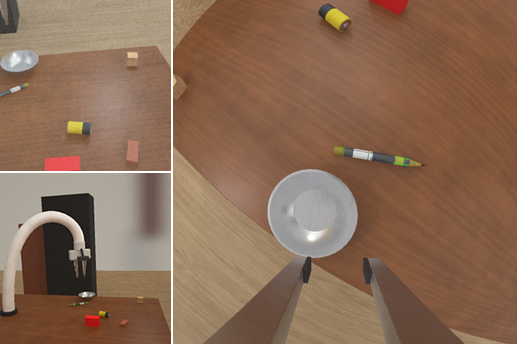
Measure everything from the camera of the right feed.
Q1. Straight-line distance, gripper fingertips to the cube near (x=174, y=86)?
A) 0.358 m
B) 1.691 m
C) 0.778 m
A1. A

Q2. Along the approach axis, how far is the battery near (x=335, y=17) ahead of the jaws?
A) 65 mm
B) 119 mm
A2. B

